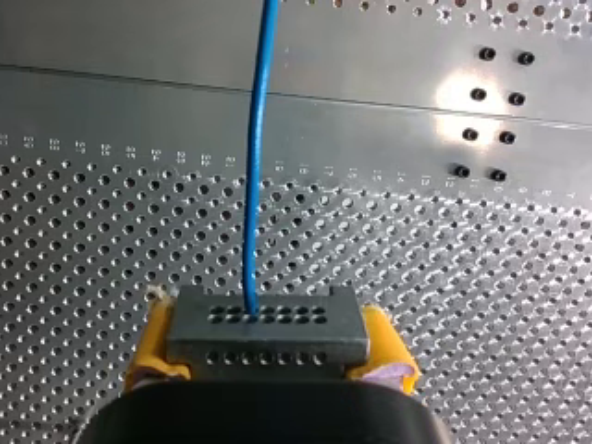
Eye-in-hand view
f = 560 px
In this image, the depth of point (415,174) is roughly 18 in.
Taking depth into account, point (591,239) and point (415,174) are 6 in apart.
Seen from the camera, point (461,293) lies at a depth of 19 in.
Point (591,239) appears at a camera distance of 19 in.
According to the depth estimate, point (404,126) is 18 in from the camera.
